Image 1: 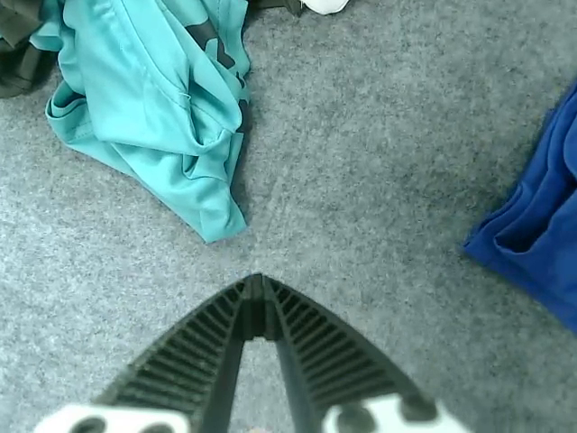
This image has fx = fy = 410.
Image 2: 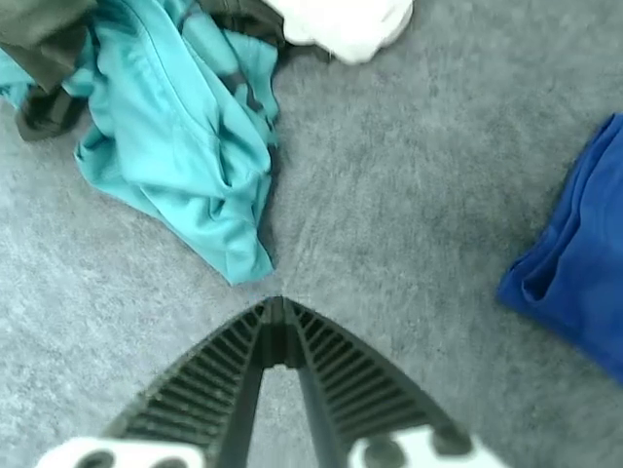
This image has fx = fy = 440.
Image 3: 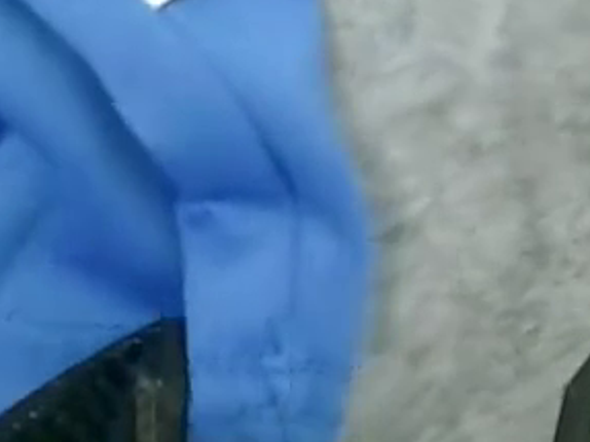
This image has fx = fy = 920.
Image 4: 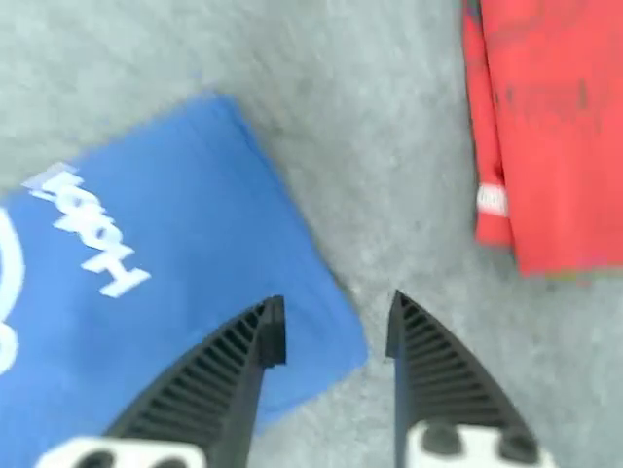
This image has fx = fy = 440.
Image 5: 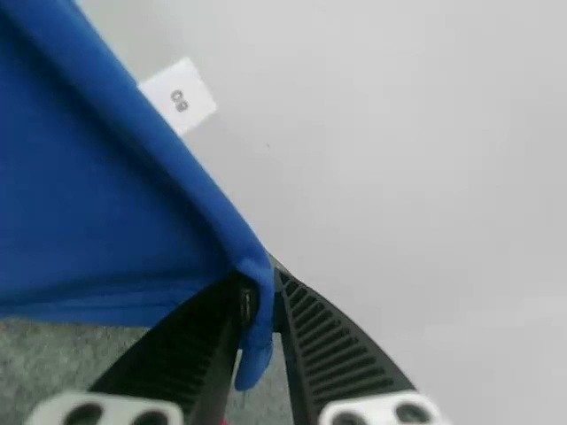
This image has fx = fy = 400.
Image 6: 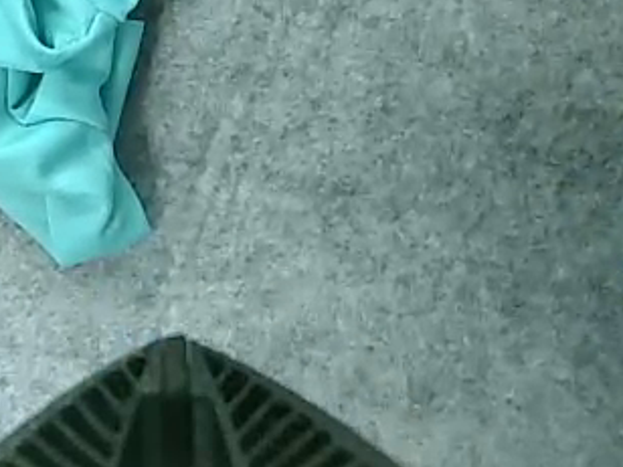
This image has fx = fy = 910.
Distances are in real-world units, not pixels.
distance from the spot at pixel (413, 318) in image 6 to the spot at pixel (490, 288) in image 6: 2.4 cm.
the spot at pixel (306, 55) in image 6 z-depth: 26.9 cm.
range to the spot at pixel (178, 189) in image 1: 23.8 cm.
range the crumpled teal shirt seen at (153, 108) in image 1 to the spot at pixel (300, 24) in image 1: 11.3 cm.
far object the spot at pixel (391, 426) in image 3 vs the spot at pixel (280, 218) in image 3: The spot at pixel (391, 426) in image 3.
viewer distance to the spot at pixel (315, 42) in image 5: 44.0 cm.
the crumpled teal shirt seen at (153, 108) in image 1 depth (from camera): 23.4 cm.
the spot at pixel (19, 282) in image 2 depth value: 29.3 cm.
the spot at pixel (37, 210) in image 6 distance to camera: 24.7 cm.
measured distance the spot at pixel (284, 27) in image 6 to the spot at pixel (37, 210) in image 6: 9.0 cm.
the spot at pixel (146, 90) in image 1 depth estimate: 23.5 cm.
